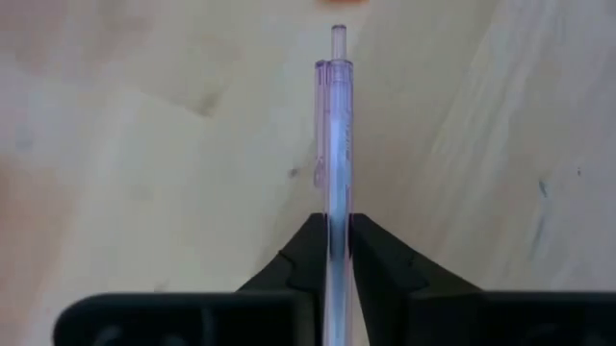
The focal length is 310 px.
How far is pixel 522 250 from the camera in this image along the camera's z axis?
12.1cm

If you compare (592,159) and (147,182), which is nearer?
(592,159)

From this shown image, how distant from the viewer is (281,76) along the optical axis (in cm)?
13.4

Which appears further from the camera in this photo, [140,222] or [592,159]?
[140,222]

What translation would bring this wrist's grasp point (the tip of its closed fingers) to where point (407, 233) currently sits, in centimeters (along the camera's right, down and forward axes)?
(2.9, 0.4, 1.7)

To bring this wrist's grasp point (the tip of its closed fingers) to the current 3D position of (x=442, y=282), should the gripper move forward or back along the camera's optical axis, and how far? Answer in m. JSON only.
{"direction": "back", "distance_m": 0.049}

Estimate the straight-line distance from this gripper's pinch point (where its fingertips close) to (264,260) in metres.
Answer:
0.043

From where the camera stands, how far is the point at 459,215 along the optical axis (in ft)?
0.407

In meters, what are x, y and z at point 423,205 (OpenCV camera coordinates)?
(0.046, 0.012, 0.126)

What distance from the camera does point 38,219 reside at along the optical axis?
149 mm

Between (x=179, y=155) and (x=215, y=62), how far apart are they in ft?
0.145

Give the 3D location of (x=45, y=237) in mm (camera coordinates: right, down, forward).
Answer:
(-128, 30, 149)

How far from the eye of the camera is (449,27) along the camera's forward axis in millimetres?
125

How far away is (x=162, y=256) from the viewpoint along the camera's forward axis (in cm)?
14.1

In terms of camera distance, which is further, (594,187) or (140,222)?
(140,222)

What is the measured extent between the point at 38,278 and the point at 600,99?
10.12 inches

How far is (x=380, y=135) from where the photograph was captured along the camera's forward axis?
5.04 inches

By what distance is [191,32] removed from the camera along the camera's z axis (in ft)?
0.456

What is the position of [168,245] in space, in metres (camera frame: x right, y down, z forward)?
(-0.064, 0.031, 0.141)

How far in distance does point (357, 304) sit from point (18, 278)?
0.164m

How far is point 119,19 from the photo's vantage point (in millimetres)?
144

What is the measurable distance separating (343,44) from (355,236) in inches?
3.26

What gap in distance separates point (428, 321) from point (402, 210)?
0.080m

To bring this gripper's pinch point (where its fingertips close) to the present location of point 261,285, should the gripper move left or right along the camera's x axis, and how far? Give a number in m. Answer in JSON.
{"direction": "left", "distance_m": 0.020}

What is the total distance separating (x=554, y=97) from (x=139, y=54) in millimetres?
177
